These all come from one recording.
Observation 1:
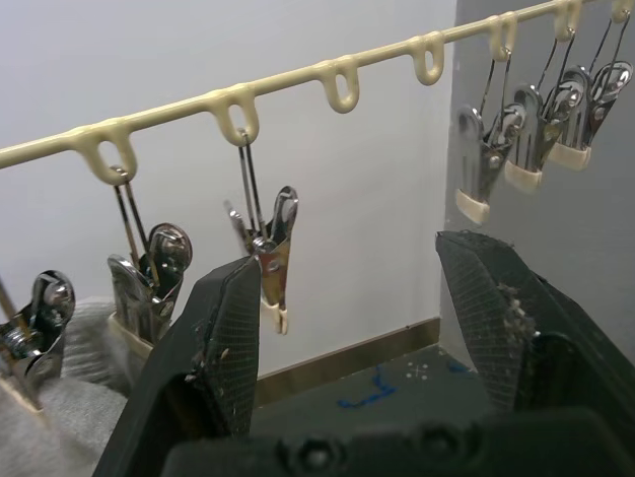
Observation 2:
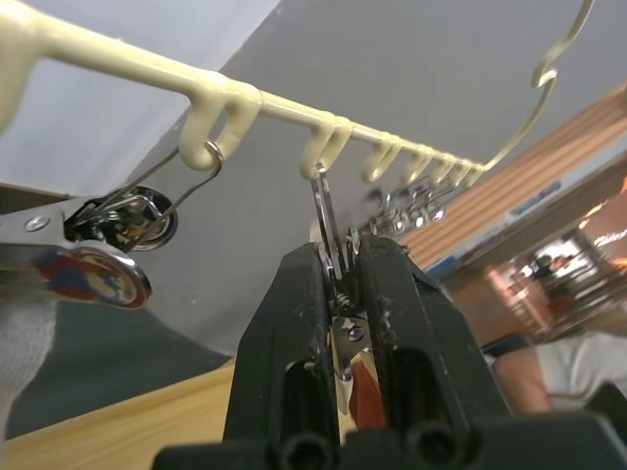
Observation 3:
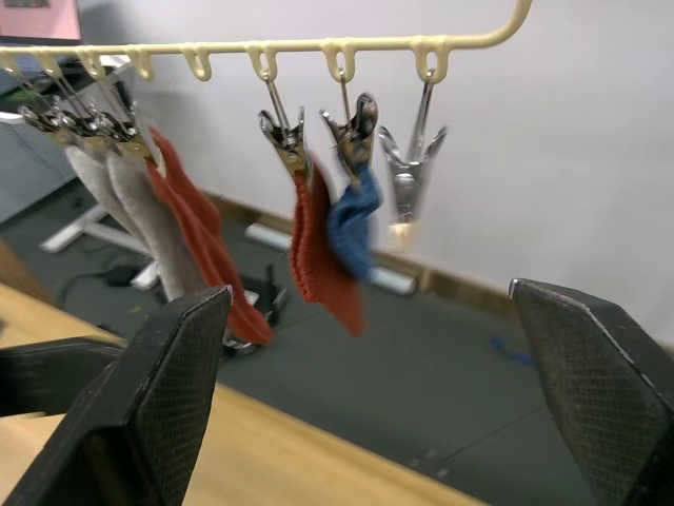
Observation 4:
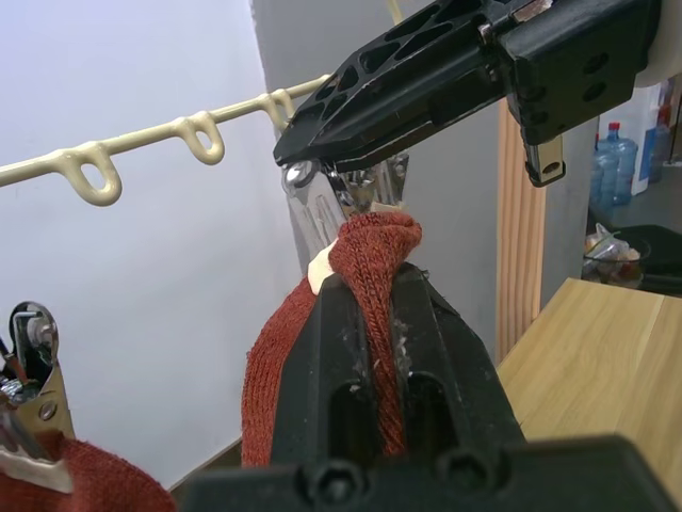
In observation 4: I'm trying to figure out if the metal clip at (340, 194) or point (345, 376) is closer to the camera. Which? Point (345, 376) sits closer.
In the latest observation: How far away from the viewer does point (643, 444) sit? It's 32.3cm away.
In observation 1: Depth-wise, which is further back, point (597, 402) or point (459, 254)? Point (459, 254).
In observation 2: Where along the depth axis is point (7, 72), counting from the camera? 6.6cm or so.
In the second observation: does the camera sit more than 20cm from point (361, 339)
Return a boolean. false
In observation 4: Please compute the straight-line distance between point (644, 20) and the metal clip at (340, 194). Roughly 8.1cm in a straight line.
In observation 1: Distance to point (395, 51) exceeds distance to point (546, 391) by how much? Looks like 11.0cm.
